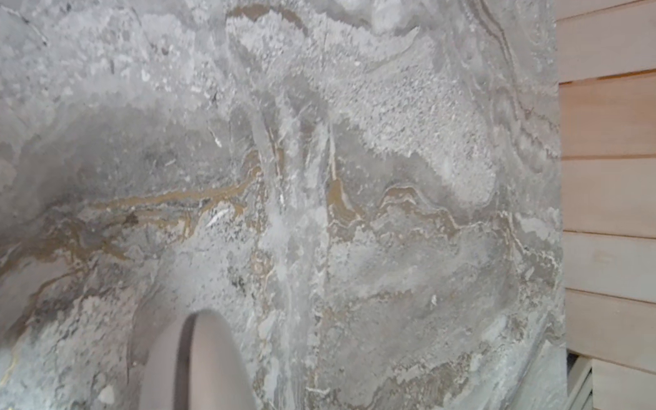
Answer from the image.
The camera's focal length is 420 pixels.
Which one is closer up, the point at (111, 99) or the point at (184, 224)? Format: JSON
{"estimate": "point at (111, 99)"}
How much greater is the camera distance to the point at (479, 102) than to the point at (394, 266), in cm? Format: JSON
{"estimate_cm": 5.0}
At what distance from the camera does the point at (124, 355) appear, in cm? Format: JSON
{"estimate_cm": 12.0}
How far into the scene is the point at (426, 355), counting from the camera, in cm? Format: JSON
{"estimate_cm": 27.3}
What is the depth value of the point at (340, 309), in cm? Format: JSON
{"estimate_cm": 20.5}
